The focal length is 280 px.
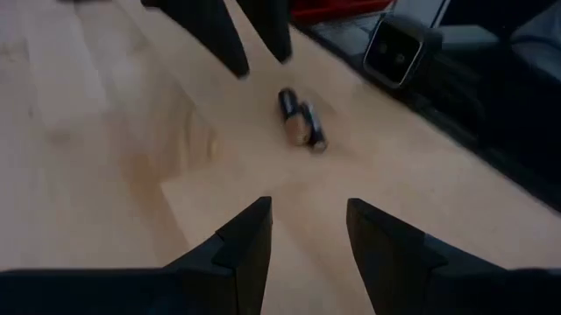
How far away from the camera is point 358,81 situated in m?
0.256

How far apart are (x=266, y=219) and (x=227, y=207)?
72mm

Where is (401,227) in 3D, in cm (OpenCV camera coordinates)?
(3.3, 1.9, 7.8)

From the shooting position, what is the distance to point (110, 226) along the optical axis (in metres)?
0.140

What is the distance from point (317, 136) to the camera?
0.188 metres

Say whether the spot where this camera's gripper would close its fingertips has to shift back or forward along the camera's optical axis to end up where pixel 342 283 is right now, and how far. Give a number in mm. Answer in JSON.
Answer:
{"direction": "forward", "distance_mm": 23}

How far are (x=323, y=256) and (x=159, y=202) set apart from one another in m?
0.091

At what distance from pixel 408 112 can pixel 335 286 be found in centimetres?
16.1

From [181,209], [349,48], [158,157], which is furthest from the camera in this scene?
[349,48]

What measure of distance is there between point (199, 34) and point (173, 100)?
0.064m

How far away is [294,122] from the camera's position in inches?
7.50

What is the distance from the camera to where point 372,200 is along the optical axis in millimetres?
167

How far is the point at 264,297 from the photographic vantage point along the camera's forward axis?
0.409 feet

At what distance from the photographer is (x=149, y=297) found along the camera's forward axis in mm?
35

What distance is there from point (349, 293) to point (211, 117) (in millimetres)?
142

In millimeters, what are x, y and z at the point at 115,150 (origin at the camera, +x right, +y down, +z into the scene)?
(-103, -6, 173)

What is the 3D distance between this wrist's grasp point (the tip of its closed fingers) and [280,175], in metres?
0.066

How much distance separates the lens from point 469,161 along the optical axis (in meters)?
0.199

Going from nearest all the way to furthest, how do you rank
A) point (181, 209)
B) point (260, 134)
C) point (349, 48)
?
point (181, 209), point (260, 134), point (349, 48)

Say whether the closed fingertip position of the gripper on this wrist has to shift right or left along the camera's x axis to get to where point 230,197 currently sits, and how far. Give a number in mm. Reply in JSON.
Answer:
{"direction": "left", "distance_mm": 39}

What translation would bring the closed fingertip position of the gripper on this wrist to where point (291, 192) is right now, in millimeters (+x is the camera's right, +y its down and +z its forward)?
(-5, -1, 56)

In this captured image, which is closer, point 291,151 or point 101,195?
point 101,195

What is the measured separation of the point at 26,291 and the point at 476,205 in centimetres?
20.5

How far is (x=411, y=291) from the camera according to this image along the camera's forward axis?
2.51 inches

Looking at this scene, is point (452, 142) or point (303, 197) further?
point (452, 142)

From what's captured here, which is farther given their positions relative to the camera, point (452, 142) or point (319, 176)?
point (452, 142)

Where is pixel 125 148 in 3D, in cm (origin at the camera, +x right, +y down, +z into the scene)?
(-9.7, -0.7, 17.5)
